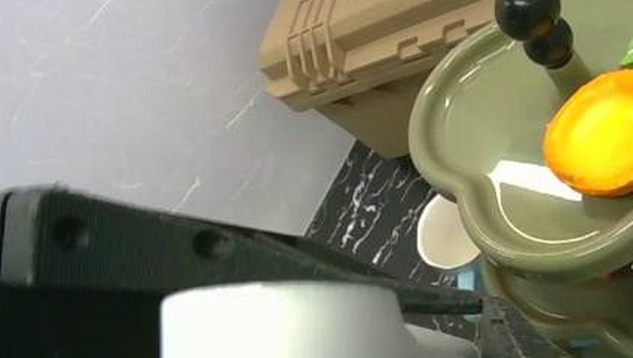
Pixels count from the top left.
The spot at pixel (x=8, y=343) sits 0.155 m from the camera.
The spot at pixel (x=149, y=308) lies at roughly 0.178 m from the camera.
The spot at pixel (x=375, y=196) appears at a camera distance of 0.792 m.
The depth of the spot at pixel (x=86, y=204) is 0.161 m.
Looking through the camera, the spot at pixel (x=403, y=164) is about 0.784 m away.
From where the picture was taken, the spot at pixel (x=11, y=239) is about 0.157 m away.
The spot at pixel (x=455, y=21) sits 0.529 m from the camera.
